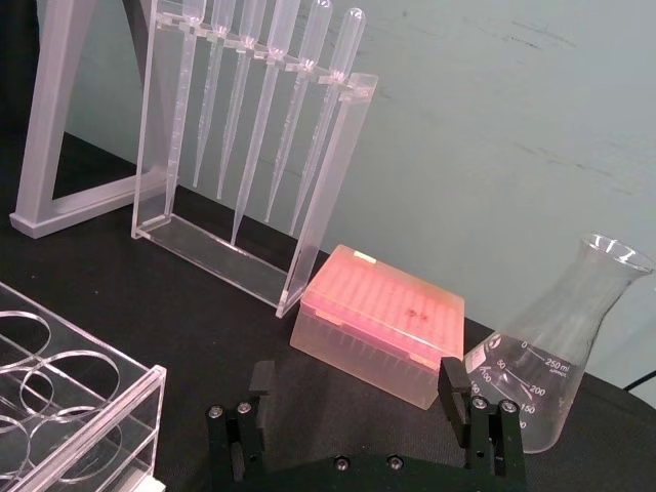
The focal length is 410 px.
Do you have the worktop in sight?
yes
